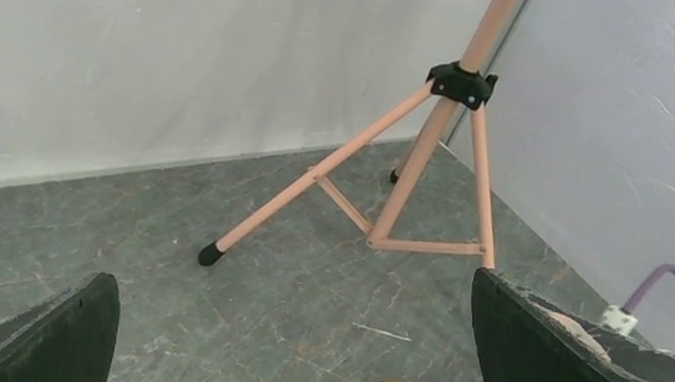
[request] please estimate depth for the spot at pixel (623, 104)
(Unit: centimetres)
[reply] Close to 86.6 centimetres.
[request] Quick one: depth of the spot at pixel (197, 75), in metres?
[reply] That's 0.739 metres.
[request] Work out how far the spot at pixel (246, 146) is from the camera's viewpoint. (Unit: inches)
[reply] Roughly 33.9 inches from the viewpoint.
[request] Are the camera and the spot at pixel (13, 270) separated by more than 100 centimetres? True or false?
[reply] false
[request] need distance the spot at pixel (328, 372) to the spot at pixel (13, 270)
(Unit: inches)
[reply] About 12.8 inches, straight-line.
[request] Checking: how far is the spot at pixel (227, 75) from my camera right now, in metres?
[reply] 0.765 metres, roughly.
